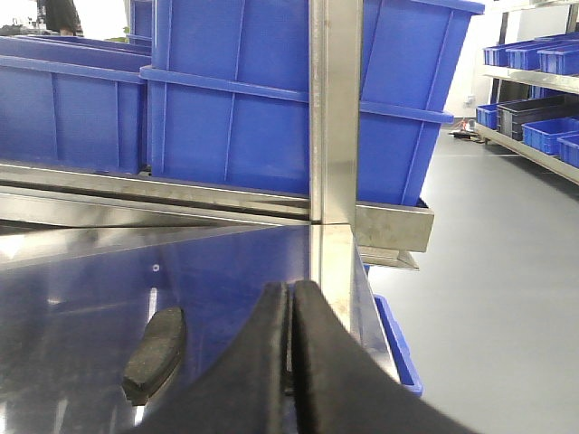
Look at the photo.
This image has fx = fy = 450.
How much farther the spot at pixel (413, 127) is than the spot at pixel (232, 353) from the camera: 62.1 centimeters.
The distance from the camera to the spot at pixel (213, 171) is 71.2 centimeters.
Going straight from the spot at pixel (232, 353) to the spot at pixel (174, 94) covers 63.3 centimeters.
